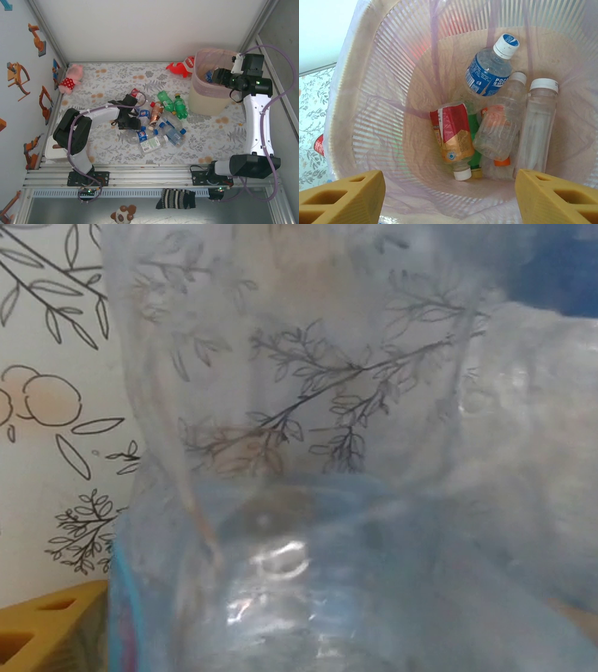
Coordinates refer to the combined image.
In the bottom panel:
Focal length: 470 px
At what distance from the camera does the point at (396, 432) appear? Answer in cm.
Somewhere near 10 centimeters.
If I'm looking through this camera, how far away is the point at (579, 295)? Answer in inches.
4 inches or so.
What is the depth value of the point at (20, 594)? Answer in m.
Somewhere near 0.09 meters.
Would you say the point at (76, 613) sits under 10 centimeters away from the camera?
Yep
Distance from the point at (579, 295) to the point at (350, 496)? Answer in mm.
approx 57 millimeters
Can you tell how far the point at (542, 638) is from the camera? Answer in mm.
It's 74 millimeters away.
